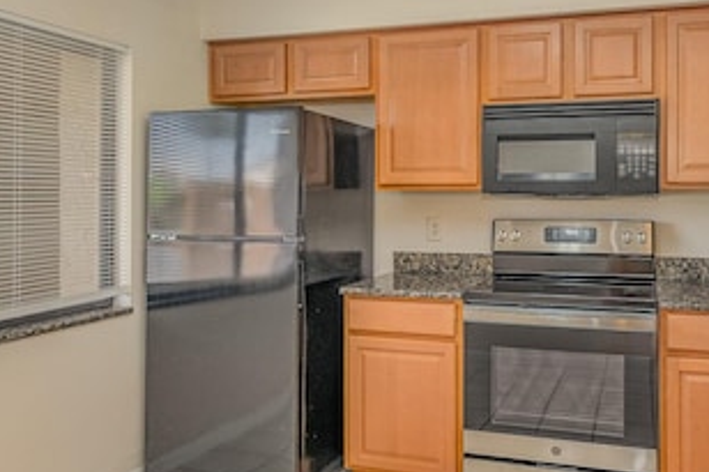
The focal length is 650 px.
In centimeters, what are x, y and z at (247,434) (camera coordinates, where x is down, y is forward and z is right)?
(83, 295, -43)

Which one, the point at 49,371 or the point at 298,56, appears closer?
the point at 49,371

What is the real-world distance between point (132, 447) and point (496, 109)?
2231mm

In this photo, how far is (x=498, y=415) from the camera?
266 cm

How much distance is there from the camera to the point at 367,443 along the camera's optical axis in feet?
9.72

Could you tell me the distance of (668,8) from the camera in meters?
2.55

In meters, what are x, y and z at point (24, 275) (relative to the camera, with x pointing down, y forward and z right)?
(0.14, 2.71, -1.24)

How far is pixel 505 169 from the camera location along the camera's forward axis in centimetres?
288

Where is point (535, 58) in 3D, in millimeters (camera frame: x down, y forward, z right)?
(-799, 2790, 818)

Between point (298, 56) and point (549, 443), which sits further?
point (298, 56)

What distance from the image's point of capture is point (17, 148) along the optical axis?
2637mm

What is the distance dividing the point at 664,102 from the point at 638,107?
110mm

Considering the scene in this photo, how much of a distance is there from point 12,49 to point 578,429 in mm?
2596

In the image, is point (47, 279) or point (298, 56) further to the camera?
point (298, 56)

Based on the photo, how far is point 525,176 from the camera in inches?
111

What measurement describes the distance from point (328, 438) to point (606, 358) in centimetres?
132

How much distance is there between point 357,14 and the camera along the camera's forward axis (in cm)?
310

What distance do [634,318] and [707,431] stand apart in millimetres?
495

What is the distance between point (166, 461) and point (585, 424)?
1.86 m

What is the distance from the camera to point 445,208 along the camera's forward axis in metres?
3.28

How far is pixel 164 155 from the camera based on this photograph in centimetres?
305
